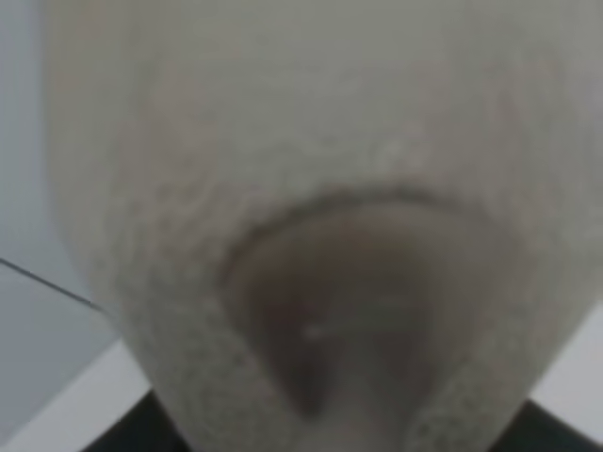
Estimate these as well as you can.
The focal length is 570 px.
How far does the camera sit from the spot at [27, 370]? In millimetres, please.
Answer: 354 millimetres.
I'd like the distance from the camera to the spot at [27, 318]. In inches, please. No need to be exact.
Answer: 13 inches.
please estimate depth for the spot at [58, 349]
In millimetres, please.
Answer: 348 millimetres.
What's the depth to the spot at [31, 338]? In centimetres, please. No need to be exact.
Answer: 35 centimetres.
